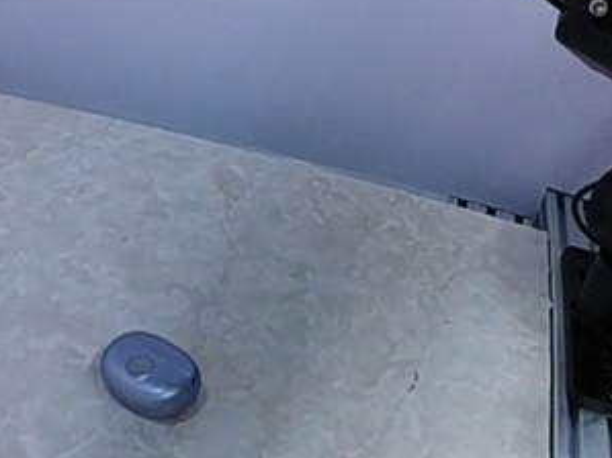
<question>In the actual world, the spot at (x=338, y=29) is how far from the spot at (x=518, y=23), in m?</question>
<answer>0.174</answer>
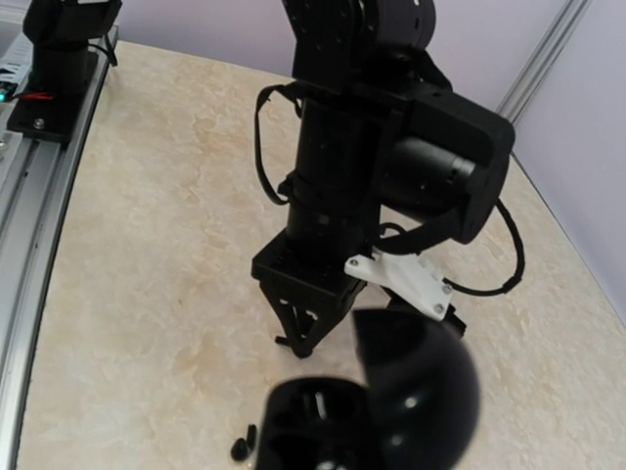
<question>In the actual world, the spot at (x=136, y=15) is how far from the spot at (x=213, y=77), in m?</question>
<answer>0.166</answer>
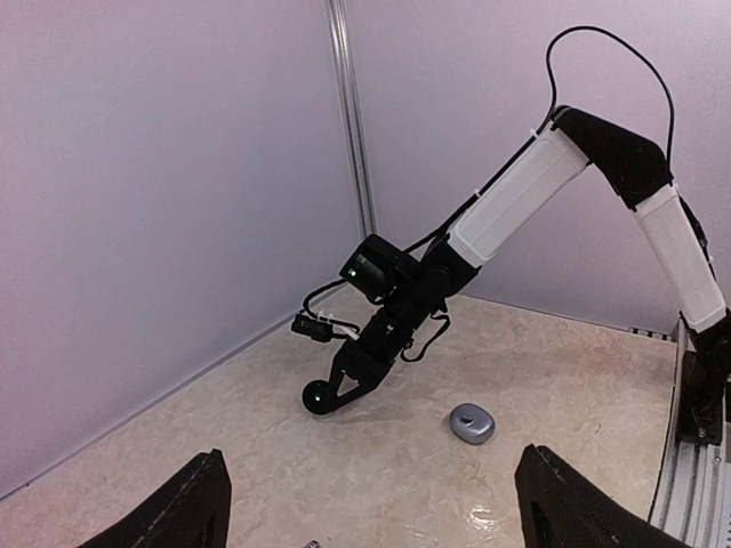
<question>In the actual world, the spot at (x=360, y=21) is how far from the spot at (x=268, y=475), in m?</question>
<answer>0.889</answer>
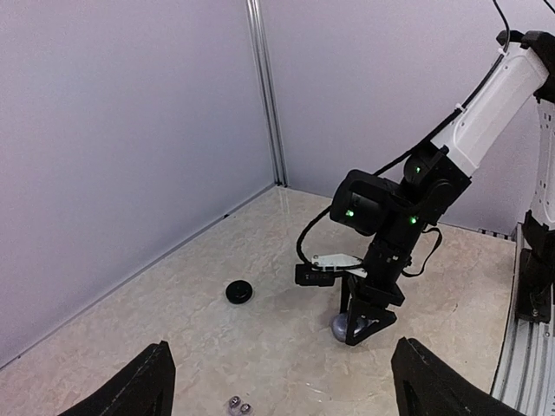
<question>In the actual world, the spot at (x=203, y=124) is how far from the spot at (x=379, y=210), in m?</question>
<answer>0.550</answer>
